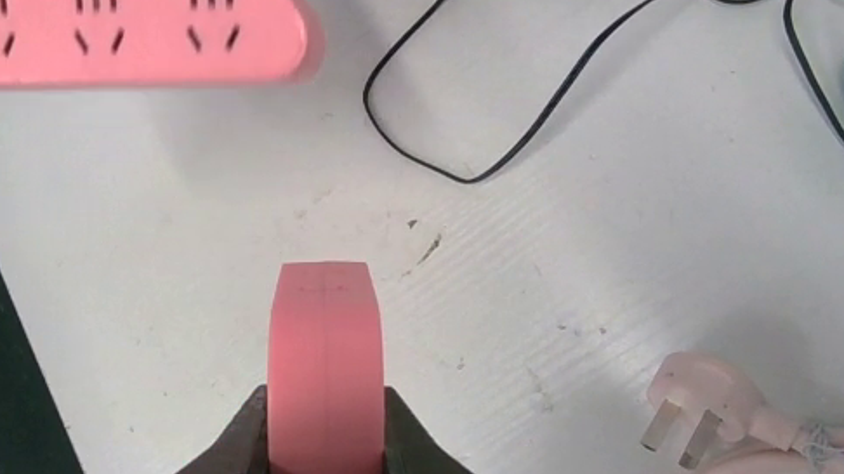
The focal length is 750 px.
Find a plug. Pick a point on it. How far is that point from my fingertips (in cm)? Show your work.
Where the fingertips would meet: pixel (329, 403), depth ≈ 14.9 cm
Plug: pixel (716, 391), depth ≈ 26.7 cm
Ahead = object depth − fingertip depth = 26.7 − 14.9 = 11.8 cm
Right of the fingertips ≈ 13.7 cm
Down from the fingertips ≈ 1.0 cm
Total distance = √(ahead² + right² + down²) = √(11.8² + 13.7² + 1.0²) = 18.1 cm
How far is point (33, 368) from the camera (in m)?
0.451
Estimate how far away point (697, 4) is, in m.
0.316
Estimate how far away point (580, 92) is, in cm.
33.2
